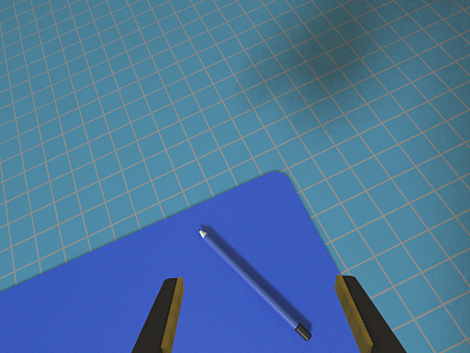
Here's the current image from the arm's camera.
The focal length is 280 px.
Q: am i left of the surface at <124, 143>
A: No
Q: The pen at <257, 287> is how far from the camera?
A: 0.247 m
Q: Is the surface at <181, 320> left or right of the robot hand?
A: Left
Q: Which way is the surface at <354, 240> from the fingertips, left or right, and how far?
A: Right by 0.100 m
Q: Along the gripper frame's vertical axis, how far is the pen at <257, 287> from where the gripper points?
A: Down by 0.090 m
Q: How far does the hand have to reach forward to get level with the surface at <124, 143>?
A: 0.212 m
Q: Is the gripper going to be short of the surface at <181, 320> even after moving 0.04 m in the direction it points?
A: Yes
